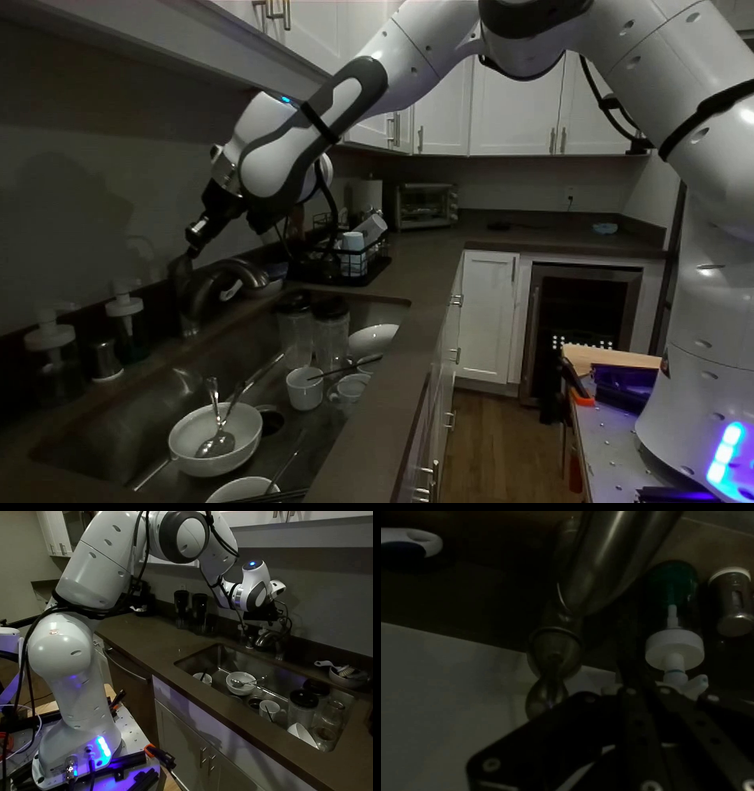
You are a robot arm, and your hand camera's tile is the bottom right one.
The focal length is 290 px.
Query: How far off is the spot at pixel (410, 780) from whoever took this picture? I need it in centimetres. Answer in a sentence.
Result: Relative to the camera, the spot at pixel (410, 780) sits at a depth of 30.0 cm.
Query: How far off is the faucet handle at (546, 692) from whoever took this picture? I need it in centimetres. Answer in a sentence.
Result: Relative to the camera, the faucet handle at (546, 692) sits at a depth of 17.4 cm.
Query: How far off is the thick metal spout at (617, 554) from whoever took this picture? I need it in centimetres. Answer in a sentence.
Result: Relative to the camera, the thick metal spout at (617, 554) sits at a depth of 11.5 cm.
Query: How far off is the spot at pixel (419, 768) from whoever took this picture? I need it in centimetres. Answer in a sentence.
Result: Relative to the camera, the spot at pixel (419, 768) sits at a depth of 30.5 cm.
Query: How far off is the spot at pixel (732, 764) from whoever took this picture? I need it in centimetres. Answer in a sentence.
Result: Relative to the camera, the spot at pixel (732, 764) sits at a depth of 7.5 cm.
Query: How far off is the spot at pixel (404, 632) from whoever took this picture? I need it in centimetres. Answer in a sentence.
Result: Relative to the camera, the spot at pixel (404, 632) sits at a depth of 36.0 cm.
